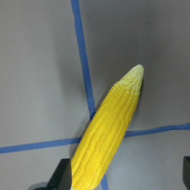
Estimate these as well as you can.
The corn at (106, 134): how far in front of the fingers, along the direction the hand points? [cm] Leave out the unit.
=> 8.5
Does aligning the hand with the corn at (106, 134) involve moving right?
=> no
